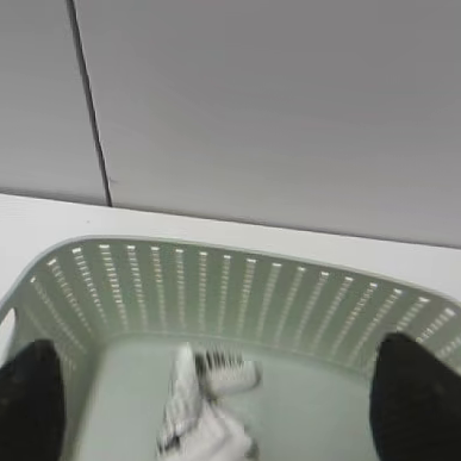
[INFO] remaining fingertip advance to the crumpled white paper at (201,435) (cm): 11.2
